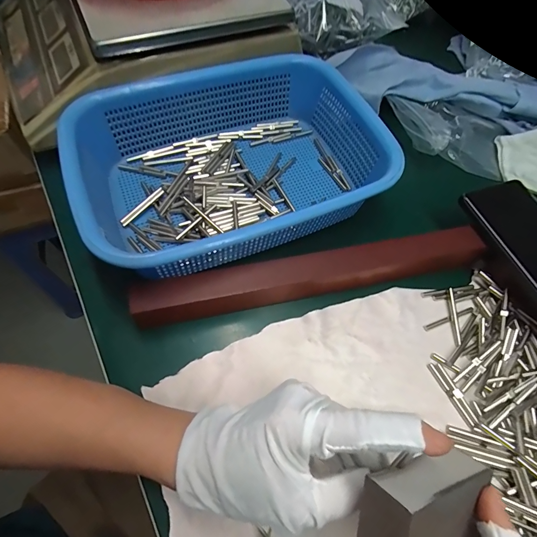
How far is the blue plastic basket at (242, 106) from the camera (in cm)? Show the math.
Edges: (70, 209), (394, 135)
Real size ≈ 33.4 cm
Size in the image = √((394 − 70)² + (209 − 135)²) = 332 px
Focal length ≈ 320 px
Distance = focal length × real size / size in the image = 320 × 33.4 / 332 = 32.2 cm
